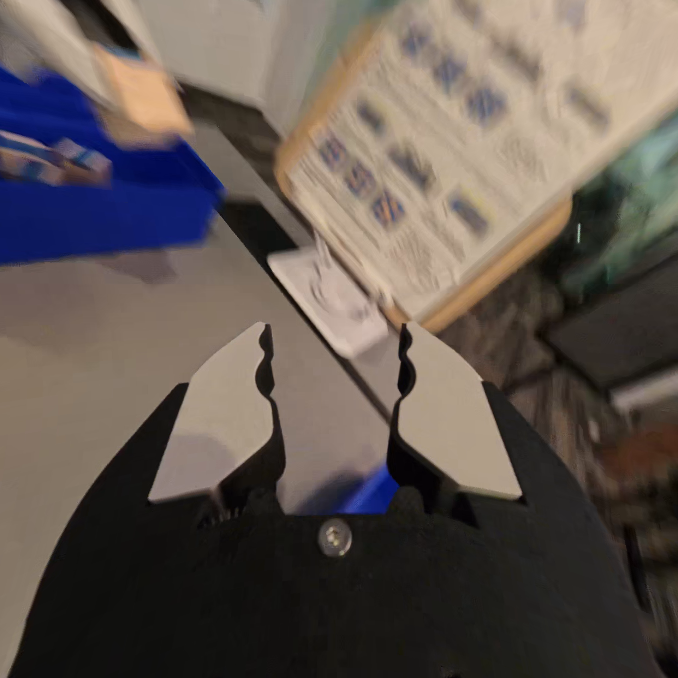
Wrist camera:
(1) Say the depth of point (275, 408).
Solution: 0.082 m
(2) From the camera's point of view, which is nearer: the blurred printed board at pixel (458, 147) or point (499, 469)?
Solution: point (499, 469)
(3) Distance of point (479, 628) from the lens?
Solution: 0.040 m
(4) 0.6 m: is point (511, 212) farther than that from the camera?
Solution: no
